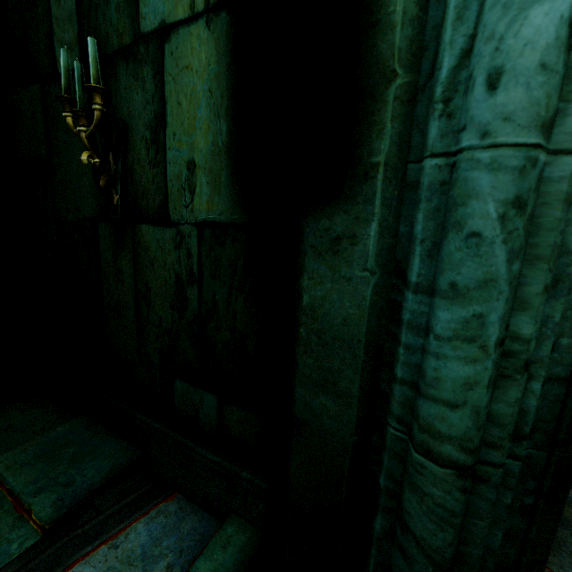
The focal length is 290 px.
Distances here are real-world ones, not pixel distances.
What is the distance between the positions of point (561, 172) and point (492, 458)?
556 millimetres

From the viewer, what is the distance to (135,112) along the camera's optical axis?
1.79m

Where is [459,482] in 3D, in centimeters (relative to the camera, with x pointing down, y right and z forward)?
(40, 35, 58)

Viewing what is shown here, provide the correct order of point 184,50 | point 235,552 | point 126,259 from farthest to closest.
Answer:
point 126,259, point 184,50, point 235,552

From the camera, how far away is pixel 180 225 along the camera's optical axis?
1761 mm

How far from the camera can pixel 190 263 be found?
1772 mm

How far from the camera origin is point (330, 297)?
2.44ft

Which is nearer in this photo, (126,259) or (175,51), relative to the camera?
(175,51)

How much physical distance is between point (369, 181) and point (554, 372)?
566 mm

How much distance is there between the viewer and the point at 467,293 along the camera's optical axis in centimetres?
51

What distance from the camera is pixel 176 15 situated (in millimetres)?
1523

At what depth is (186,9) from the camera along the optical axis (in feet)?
4.88

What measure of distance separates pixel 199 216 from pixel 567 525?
2.84 meters

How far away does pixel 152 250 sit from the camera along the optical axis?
1.93m

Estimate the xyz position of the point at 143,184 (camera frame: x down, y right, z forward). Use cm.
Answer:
(-66, -93, 187)

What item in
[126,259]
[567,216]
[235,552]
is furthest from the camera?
[126,259]

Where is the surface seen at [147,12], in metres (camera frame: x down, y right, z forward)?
(-1.55, -0.79, 1.62)

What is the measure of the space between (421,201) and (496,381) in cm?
38

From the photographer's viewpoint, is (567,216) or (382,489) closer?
(567,216)

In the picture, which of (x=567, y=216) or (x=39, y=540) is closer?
(x=567, y=216)

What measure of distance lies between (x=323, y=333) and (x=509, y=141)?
54cm

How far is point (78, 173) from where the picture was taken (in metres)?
2.20

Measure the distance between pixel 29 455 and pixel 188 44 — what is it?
108 inches
